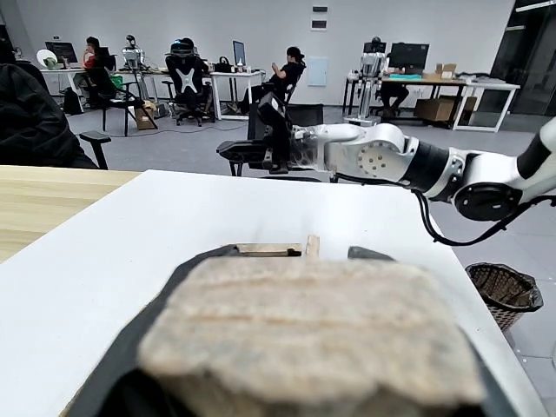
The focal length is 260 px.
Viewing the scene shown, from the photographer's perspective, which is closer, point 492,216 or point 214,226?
point 492,216

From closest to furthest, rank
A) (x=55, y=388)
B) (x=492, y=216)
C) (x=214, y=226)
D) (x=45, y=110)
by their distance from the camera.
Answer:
(x=55, y=388), (x=492, y=216), (x=214, y=226), (x=45, y=110)

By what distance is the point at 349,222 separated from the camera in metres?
0.498

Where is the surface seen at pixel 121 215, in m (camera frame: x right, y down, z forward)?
(-0.313, -0.026, 0.495)

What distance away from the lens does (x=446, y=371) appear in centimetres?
7.7

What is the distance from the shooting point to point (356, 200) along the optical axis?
577 millimetres

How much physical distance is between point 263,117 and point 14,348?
384 millimetres

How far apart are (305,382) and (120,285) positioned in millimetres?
380

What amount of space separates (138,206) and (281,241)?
1.014 feet

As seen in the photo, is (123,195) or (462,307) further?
(123,195)

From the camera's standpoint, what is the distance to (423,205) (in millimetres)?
366

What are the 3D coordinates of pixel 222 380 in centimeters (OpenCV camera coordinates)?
(-1.3, 3.1, 5.4)

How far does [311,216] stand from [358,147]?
0.676 feet

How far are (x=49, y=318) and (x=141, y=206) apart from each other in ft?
0.883

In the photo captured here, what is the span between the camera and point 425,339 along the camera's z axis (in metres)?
0.077

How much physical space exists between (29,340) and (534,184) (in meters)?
0.580

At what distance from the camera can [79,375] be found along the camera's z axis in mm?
255

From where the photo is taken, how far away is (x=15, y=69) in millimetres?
1100

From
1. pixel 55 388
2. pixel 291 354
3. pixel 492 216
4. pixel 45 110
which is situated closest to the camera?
pixel 291 354

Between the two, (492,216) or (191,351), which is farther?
(492,216)

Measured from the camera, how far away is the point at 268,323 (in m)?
0.065

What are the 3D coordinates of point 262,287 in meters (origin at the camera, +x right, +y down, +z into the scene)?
(-0.007, 0.017, 0.078)

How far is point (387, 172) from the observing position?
1.101 feet
